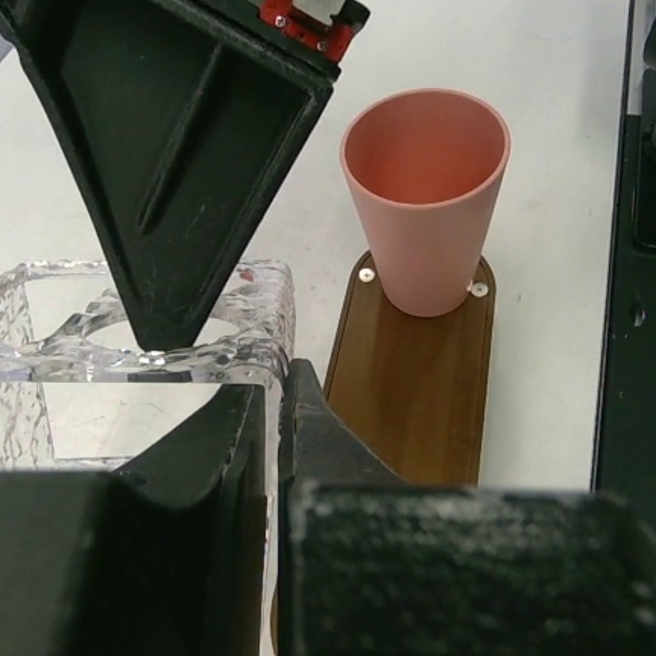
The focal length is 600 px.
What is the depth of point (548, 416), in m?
0.377
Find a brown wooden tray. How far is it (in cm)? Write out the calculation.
Position in the image: (409, 377)
Edges: (332, 361), (486, 375)
Size in pixels = √((486 − 332)² + (375 − 361)²) = 155 px
Actual size ≈ 9.9 cm
Distance = focal length × actual size / size in pixels = 600 × 9.9 / 155 = 38.3 cm
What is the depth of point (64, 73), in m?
0.131
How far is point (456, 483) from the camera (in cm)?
34.3
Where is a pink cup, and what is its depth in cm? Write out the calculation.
Position in the image: (425, 154)
Edges: (385, 291), (442, 90)
Size in pixels = √((442 − 385)² + (291 − 90)²) = 209 px
Actual size ≈ 12.8 cm
Distance = focal length × actual size / size in pixels = 600 × 12.8 / 209 = 36.7 cm
